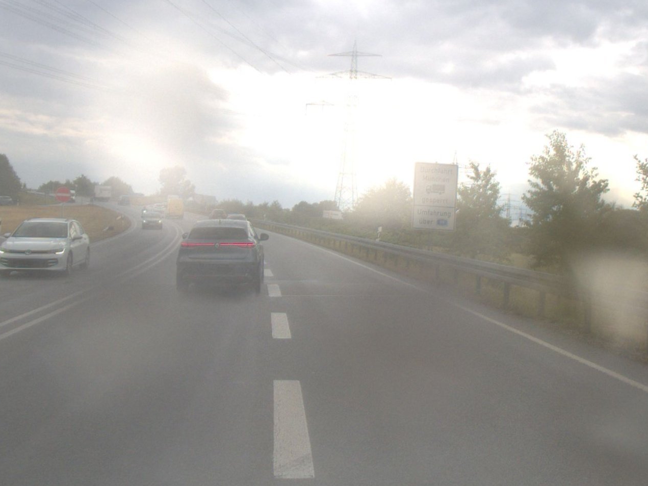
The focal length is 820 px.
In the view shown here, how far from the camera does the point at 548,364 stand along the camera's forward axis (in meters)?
9.22

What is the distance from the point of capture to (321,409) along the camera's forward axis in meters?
6.76

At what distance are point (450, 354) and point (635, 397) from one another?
2847 millimetres

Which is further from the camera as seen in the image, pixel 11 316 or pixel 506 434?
pixel 11 316

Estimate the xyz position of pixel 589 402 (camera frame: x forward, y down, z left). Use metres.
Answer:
(7.21, 1.33, -2.32)

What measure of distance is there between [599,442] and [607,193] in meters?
24.2

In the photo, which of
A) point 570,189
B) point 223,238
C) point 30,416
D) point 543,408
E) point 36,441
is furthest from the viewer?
point 570,189

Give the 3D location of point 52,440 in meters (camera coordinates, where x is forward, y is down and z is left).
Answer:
(5.91, 1.34, 1.93)

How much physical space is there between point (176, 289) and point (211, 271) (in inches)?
29.6

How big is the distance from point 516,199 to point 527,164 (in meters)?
1.23

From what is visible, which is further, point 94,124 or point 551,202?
point 94,124

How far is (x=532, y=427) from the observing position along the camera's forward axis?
6208 mm

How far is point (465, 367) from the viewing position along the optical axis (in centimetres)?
897

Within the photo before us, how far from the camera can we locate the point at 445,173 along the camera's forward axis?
2943 cm

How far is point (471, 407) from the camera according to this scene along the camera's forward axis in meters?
6.94

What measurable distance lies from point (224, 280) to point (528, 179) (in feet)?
52.5

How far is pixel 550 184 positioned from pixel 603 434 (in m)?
23.3

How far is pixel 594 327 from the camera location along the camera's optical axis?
1220 cm

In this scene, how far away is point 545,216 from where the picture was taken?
28759mm

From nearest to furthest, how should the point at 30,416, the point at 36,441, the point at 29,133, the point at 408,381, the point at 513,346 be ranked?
the point at 36,441 < the point at 30,416 < the point at 408,381 < the point at 513,346 < the point at 29,133

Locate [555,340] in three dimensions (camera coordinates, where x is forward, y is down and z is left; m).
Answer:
(10.91, 1.23, -3.07)

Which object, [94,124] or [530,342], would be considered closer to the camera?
[530,342]

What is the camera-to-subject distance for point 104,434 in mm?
5977
